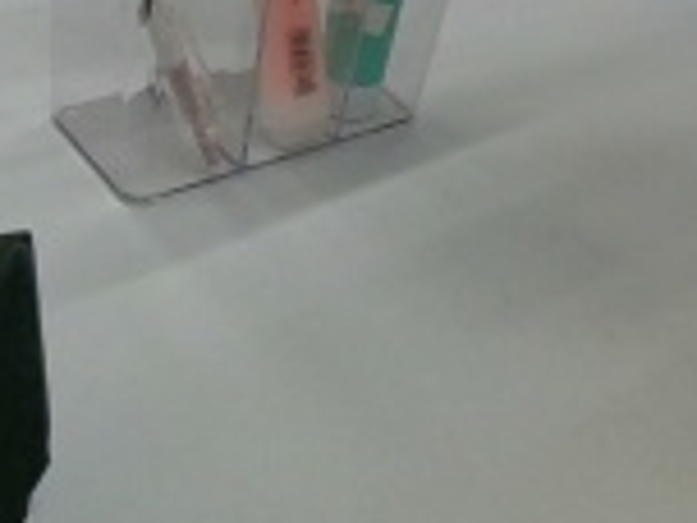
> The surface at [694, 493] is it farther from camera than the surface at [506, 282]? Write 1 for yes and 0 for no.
0
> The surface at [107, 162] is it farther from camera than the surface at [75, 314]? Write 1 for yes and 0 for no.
1
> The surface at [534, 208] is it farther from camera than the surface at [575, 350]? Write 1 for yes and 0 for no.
1
